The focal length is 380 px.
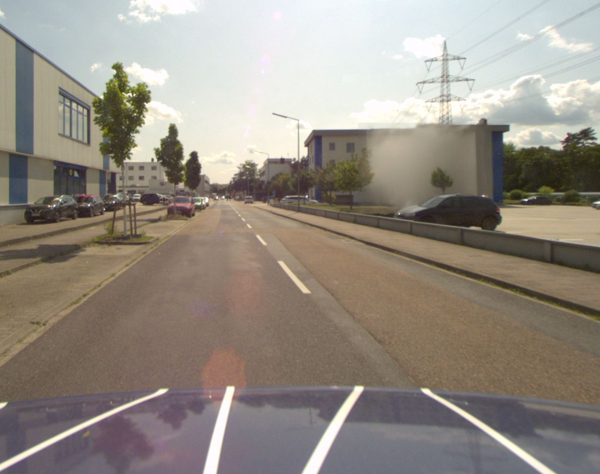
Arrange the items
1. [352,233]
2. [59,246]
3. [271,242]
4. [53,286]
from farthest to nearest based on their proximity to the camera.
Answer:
[352,233]
[271,242]
[59,246]
[53,286]

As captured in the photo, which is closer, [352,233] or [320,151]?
[352,233]

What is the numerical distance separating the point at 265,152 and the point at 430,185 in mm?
28770

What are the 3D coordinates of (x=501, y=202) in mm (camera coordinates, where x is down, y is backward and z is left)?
(-5923, -68058, -31466)

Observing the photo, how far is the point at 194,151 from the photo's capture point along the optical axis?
38068 mm

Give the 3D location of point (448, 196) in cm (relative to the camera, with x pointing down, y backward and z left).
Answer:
(-722, -6941, -2420)

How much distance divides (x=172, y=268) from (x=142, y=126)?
606cm

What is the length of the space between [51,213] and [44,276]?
50.1 ft

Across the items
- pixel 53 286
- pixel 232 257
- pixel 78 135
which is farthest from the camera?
pixel 78 135

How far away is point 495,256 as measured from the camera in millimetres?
10596

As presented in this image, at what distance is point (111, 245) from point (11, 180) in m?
12.9

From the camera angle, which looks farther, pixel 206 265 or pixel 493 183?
pixel 493 183

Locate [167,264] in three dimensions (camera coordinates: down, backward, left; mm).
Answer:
(688, -9072, 3301)

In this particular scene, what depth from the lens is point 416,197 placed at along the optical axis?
6903 cm

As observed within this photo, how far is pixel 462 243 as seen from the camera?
1193cm

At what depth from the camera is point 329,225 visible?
796 inches

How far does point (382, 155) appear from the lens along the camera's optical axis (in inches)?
2654

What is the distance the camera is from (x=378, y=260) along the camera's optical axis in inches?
418

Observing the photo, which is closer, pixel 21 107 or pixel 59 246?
pixel 59 246

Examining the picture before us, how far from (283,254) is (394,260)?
115 inches

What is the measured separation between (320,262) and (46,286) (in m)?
6.05

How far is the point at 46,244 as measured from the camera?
11215 millimetres

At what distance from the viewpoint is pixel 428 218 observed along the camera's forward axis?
653 inches
